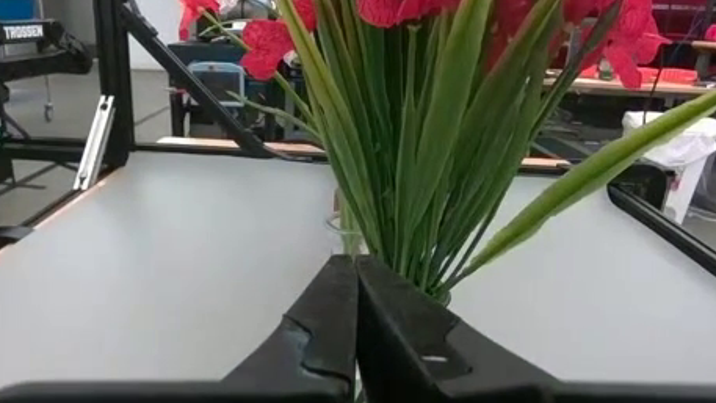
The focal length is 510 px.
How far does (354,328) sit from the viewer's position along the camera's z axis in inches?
2.87

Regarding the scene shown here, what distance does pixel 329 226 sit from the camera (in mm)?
568

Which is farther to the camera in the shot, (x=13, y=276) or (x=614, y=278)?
(x=614, y=278)

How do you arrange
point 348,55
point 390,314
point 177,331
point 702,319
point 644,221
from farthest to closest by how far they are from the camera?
point 644,221, point 702,319, point 177,331, point 348,55, point 390,314

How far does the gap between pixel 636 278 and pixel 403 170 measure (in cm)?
44.7

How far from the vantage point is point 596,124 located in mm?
3238

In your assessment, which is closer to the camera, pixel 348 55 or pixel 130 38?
pixel 348 55

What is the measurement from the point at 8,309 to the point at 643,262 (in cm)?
60.1

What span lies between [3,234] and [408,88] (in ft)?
1.68

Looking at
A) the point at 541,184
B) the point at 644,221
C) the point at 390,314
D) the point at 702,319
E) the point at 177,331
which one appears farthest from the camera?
the point at 541,184

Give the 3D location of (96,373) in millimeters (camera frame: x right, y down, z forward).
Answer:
(-179, 118, 332)

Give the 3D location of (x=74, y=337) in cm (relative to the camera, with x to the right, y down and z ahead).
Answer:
(-21.3, 10.3, 36.2)

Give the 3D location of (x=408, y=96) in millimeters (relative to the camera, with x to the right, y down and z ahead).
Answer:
(15, -32, 153)

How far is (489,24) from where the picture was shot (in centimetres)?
14.3

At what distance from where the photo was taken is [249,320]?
40.4cm

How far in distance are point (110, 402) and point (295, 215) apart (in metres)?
0.57

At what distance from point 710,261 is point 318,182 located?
446 millimetres

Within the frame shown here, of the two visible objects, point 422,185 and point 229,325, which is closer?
point 422,185

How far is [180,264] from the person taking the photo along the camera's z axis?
47.6cm

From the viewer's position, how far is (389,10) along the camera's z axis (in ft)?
0.46

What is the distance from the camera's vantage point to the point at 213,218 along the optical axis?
1.874 ft

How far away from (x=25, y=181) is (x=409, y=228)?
3.45 meters

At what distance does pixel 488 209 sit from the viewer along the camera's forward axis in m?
0.18
